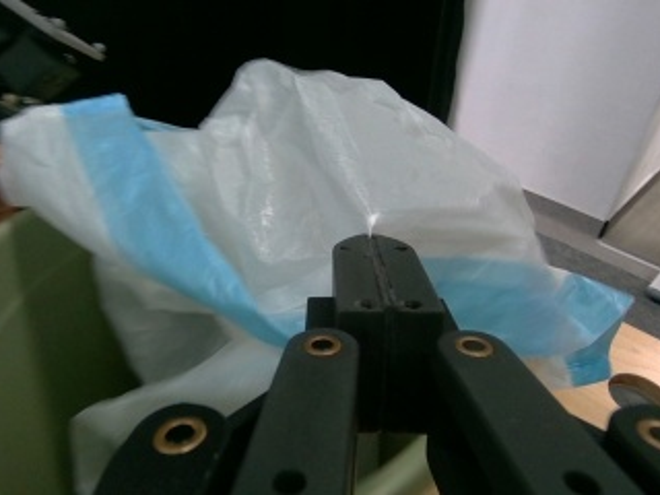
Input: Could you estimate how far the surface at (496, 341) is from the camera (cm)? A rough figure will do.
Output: Estimated at 7cm.
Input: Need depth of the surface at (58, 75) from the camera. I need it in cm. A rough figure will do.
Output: 26cm, roughly.
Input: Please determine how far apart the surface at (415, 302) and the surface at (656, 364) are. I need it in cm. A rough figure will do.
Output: About 43cm, straight-line.
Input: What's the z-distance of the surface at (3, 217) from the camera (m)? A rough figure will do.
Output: Depth: 0.28m.
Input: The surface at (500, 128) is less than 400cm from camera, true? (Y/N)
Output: Y
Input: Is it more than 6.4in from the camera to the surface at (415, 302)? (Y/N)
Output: N
